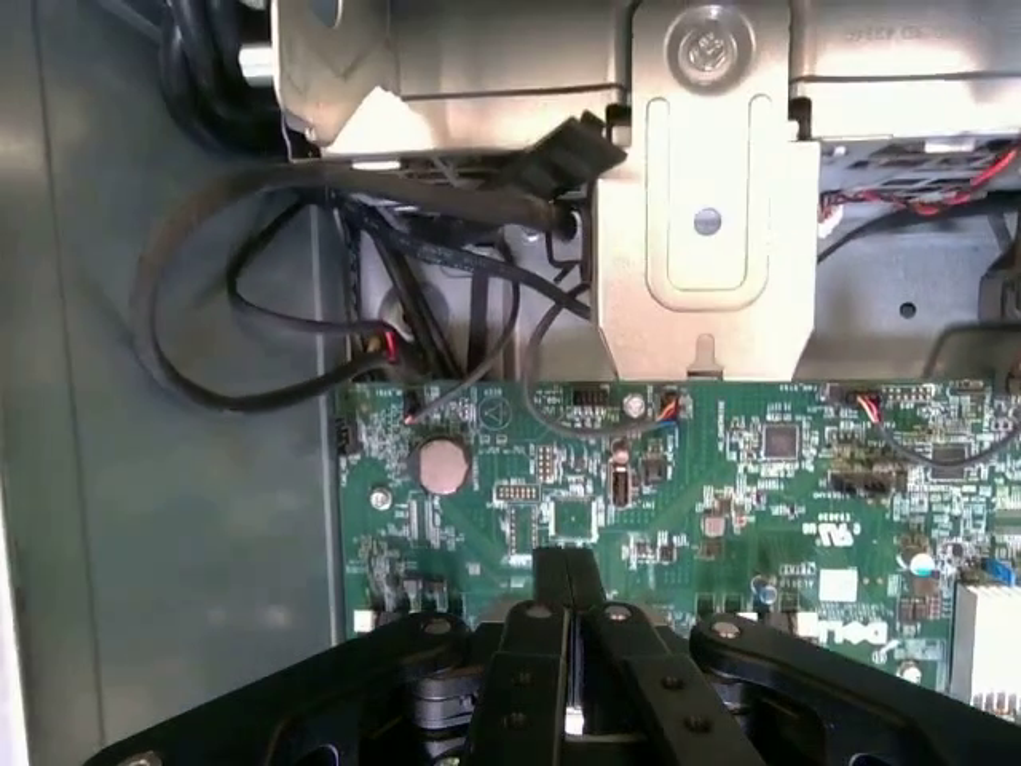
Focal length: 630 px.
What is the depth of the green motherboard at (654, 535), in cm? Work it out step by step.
Actual size ~ 23.5 cm
Edges: (340, 535), (989, 535)
Size in pixels = 989 - 340 = 649 px
Depth = focal length * actual size / size in pixels = 630 * 23.5 / 649 = 22.8 cm
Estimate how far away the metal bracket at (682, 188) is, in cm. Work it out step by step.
Actual size ~ 4.7 cm
Edges: (597, 187), (815, 192)
Size in pixels = sqrt((815 - 597)**2 + (192 - 187)**2) = 218 px
Depth = focal length * actual size / size in pixels = 630 * 4.7 / 218 = 13.6 cm
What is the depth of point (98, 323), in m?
0.117
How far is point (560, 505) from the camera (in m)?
0.232
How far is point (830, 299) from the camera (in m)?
0.228
